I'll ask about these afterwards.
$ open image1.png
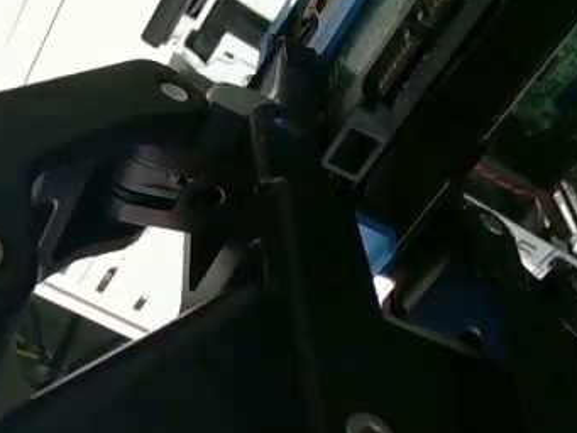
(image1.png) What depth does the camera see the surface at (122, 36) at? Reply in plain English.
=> The z-distance from the camera to the surface at (122, 36) is 49.9 centimeters.
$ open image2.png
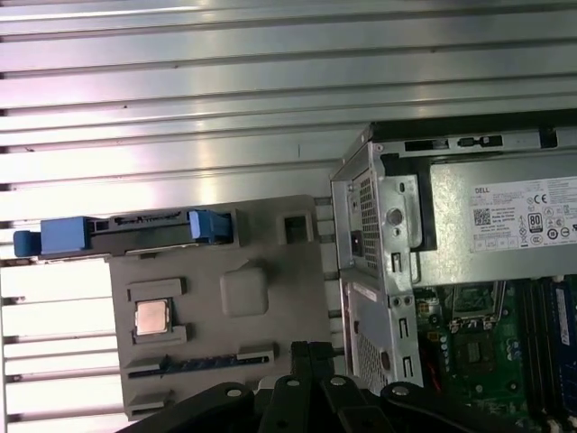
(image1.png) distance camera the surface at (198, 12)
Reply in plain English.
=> The z-distance from the camera to the surface at (198, 12) is 30.7 centimeters.
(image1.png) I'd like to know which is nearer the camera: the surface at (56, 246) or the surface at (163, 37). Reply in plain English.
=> Of the surface at (56, 246) and the surface at (163, 37), the lower depth value goes to the surface at (56, 246).
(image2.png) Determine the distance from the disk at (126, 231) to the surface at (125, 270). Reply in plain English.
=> The surface at (125, 270) lies at a distance from the disk at (126, 231) of about 16.4 centimeters.
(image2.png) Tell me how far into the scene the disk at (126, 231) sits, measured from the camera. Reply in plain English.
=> The disk at (126, 231) has a depth from the camera of 22.2 centimeters.
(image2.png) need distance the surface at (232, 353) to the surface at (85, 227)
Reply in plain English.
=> The surface at (232, 353) and the surface at (85, 227) sit about 21.0 centimeters from each other.
